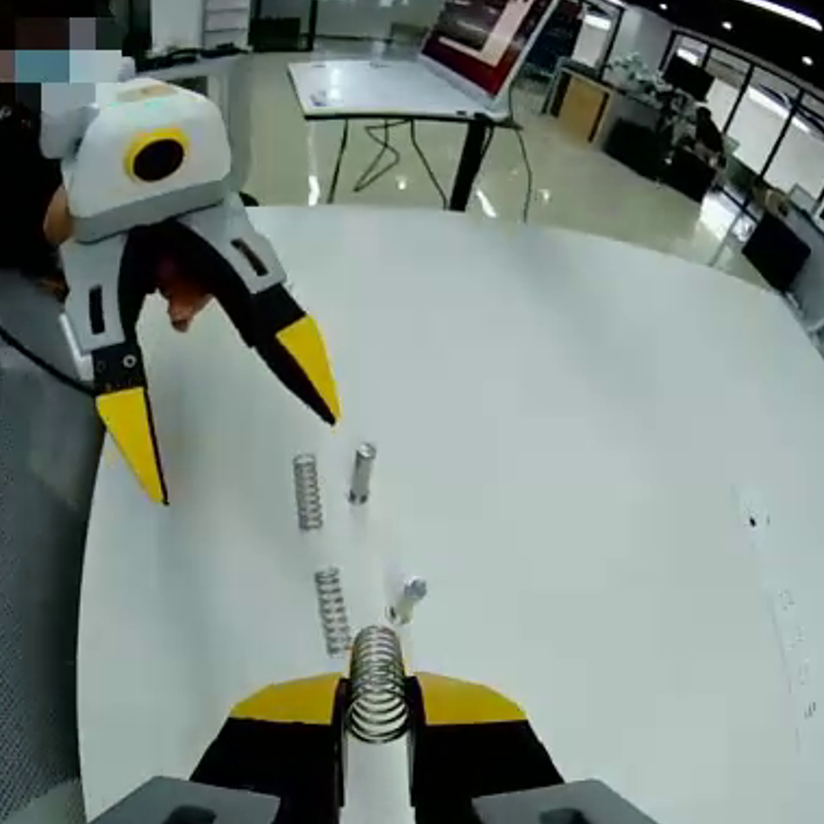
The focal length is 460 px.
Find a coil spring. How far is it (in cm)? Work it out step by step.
Position in the image: (327, 581)
Edges: (325, 570), (340, 652)
Size in the image = sqrt((340 - 325)^2 + (652 - 570)^2) = 83 px
Physical size ≈ 5.2 cm
Depth = focal length * physical size / size in the image = 460 * 5.2 / 83 = 28.8 cm
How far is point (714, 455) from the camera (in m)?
0.38
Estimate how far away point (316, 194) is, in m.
1.96
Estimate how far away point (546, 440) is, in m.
0.36
